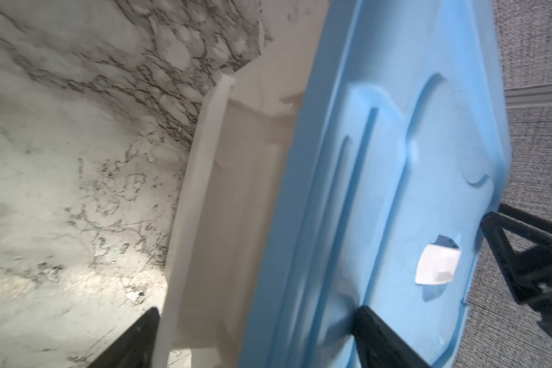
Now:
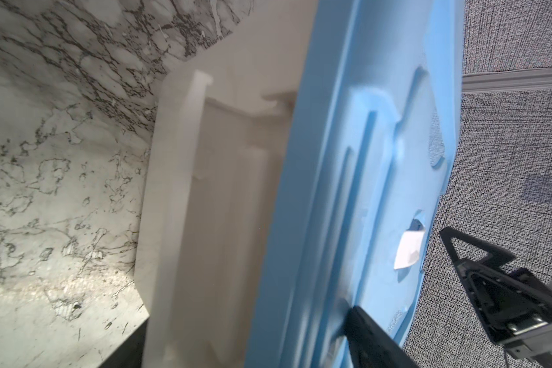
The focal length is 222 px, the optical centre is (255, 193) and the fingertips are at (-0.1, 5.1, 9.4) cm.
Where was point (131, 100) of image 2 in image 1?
[193, 127]
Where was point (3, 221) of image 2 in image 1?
[99, 220]
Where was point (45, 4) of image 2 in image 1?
[139, 60]
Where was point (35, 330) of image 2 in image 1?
[111, 308]
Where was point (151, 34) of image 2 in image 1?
[211, 73]
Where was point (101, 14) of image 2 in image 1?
[176, 62]
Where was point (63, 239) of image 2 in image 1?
[136, 237]
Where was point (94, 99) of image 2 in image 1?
[166, 127]
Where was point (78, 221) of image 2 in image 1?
[148, 223]
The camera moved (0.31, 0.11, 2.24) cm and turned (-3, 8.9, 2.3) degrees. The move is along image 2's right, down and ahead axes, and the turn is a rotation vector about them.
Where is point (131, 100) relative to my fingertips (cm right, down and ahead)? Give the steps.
In image 1: (193, 127)
Lens distortion: small
Without the rotation = (193, 127) rotated by (3, -8.9, -2.3) degrees = (149, 113)
Shift in x = 149 - 131 = 18 px
Pixels from centre = 149 - 255 = -106 px
Depth = (focal length * move right - pixels from centre * move ahead) / shift = (222 * 0.31 - (-106) * 2.24) / 18 = (68.82 - (-237.44)) / 18 = 306.26 / 18 = 17.0 cm
Right of the camera ≈ -9.6 cm
Down from the camera ≈ -6.7 cm
Offset = (right, down, depth) - fingertips = (-9.6, -6.7, 17.0) - (-0.1, 5.1, 9.4) = (-9.5, -11.8, 7.6) cm
If I closed now, would that point be between the fingertips? no
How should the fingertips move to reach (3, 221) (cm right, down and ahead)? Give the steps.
In image 1: (99, 220)
Lens distortion: small
Without the rotation = (99, 220) rotated by (3, -8.9, -2.3) degrees = (43, 219)
Shift in x = 43 - 3 = 40 px
Pixels from centre = 43 - 255 = -212 px
Depth = (focal length * move right - pixels from centre * move ahead) / shift = (222 * 0.31 - (-212) * 2.24) / 40 = (68.82 - (-474.88)) / 40 = 543.7 / 40 = 13.6 cm
Right of the camera ≈ -15.5 cm
Down from the camera ≈ 1.5 cm
Offset = (right, down, depth) - fingertips = (-15.5, 1.5, 13.6) - (-0.1, 5.1, 9.4) = (-15.4, -3.6, 4.2) cm
If I closed now, would that point be between the fingertips? no
